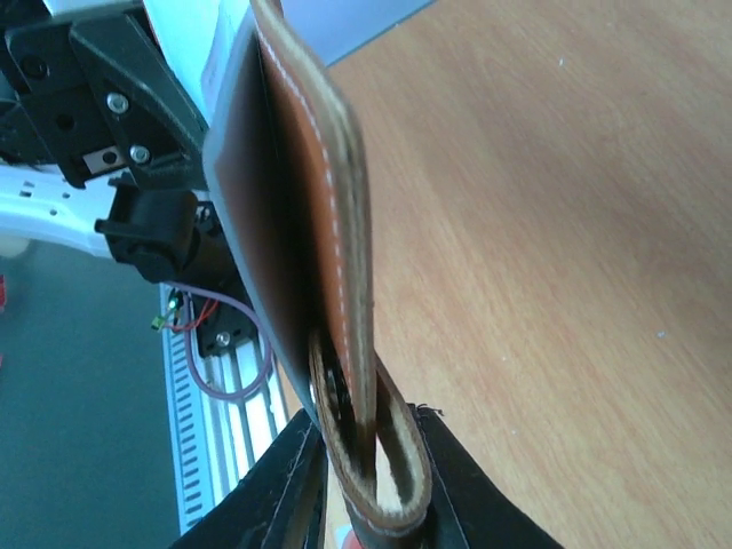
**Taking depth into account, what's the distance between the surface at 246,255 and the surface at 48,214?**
15.5 inches

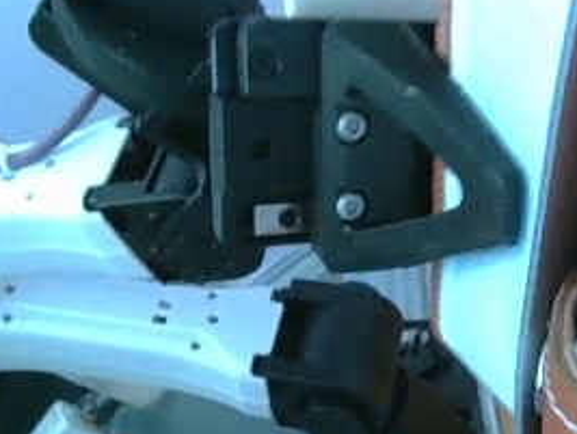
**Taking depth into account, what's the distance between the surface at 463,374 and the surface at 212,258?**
10.1 inches

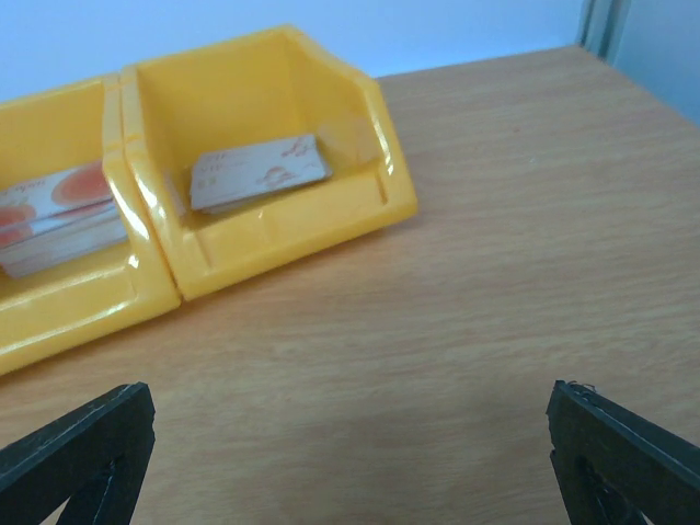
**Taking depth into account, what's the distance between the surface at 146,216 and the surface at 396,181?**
4.5 inches

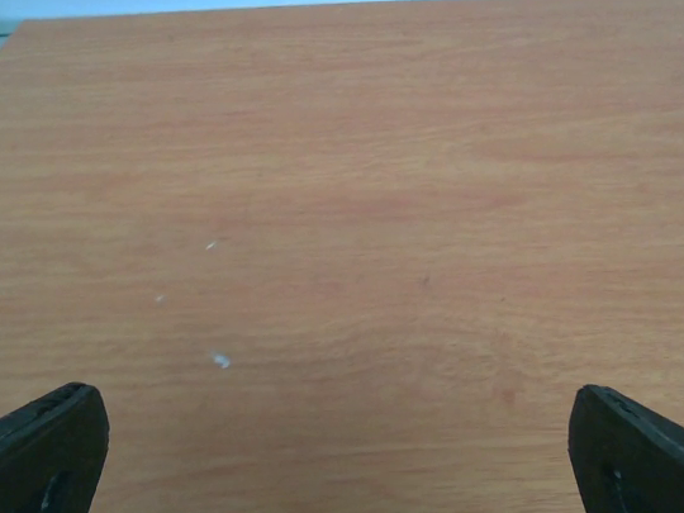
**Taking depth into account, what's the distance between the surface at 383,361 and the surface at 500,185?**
4.6 inches

